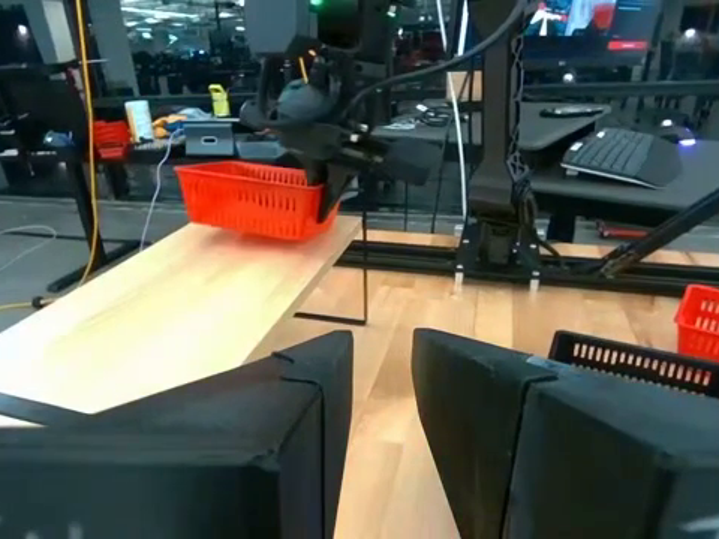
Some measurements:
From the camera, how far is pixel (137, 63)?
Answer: Pixel (137, 63) sits about 343.0 centimeters away.
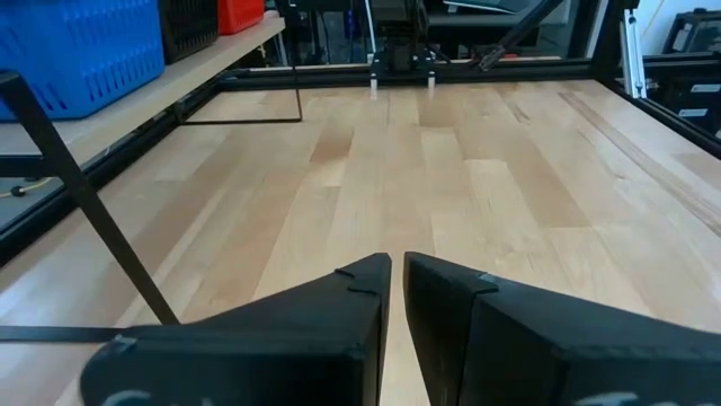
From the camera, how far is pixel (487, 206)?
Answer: Pixel (487, 206) sits about 36.9 centimeters away.
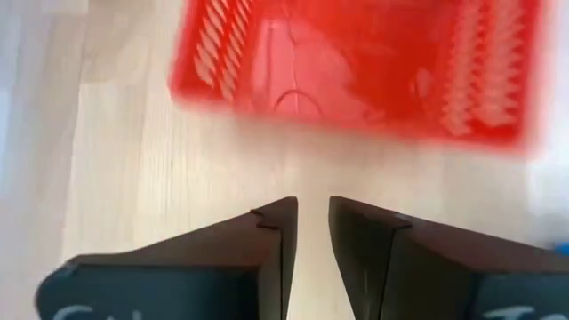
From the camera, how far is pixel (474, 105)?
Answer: Pixel (474, 105) sits about 17.8 centimeters away.
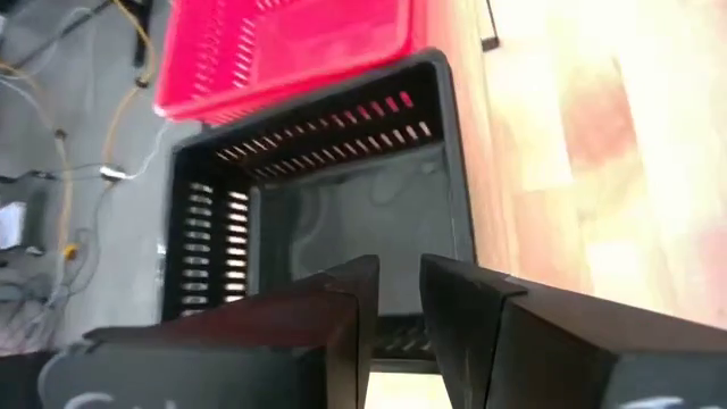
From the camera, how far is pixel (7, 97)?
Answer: Pixel (7, 97) sits about 315.7 centimeters away.
